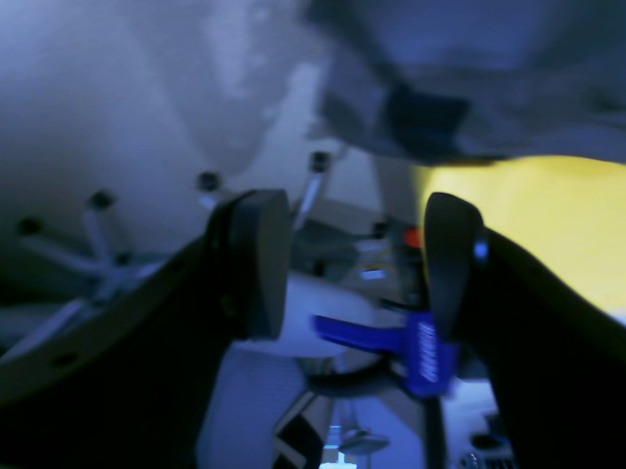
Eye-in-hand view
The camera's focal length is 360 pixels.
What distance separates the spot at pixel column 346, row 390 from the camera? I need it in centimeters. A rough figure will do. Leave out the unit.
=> 27
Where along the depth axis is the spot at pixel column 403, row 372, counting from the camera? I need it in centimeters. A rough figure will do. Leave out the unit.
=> 26
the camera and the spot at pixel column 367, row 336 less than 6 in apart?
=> no
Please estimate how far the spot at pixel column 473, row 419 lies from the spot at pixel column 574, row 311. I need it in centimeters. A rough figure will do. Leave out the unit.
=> 73
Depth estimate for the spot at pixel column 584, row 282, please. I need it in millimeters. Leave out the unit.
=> 256
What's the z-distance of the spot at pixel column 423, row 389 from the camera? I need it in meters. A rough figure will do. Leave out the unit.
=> 0.24
